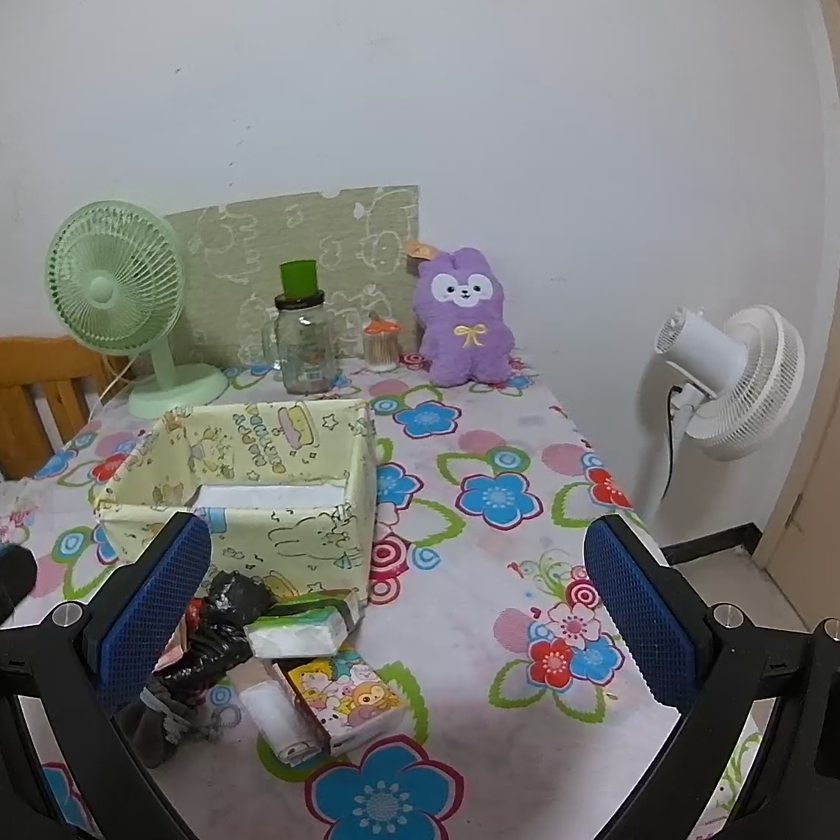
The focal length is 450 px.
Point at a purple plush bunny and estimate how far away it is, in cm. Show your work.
Location: (466, 341)
Opposite edges: (422, 324), (501, 312)
Apparent span = √((501 − 422)² + (324 − 312)²) = 80 px
Real span ≈ 11.8 cm
Depth = focal length × real span / apparent span = 450 × 11.8 / 80 = 66.4 cm
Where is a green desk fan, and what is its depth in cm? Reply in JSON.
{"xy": [112, 265], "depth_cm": 47.0}
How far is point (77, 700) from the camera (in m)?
0.043
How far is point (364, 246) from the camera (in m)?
0.707
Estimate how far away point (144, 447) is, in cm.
34.6
